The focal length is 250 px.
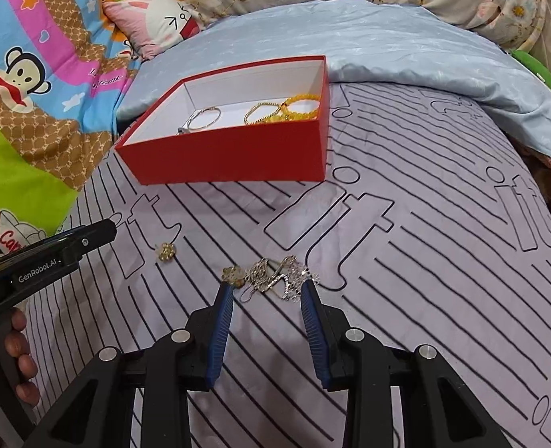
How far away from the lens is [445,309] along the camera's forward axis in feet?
0.450

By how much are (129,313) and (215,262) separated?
0.095m

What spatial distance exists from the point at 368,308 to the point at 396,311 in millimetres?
20

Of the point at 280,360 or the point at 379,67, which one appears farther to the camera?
the point at 379,67

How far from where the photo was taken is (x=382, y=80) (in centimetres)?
31.8

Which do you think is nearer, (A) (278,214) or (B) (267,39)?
(A) (278,214)

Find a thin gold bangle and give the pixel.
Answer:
[207,116]

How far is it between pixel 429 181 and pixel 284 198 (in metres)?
0.141

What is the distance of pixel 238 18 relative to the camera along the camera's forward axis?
75.1 cm

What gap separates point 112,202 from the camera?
278mm

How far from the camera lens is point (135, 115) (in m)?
0.418

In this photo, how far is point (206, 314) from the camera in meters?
0.092

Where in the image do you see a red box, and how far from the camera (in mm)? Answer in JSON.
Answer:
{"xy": [232, 157], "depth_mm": 219}

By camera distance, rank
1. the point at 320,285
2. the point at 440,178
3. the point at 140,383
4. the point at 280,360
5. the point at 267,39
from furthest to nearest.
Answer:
the point at 267,39
the point at 440,178
the point at 320,285
the point at 280,360
the point at 140,383

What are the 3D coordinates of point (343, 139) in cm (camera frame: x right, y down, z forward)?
(7.5, -9.3, 25.5)

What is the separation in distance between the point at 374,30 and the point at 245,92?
1.450ft

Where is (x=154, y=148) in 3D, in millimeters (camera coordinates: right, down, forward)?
(-122, -77, 223)

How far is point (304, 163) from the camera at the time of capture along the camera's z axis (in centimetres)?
21.1

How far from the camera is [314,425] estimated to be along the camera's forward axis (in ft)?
0.377

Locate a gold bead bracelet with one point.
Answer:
(260,113)
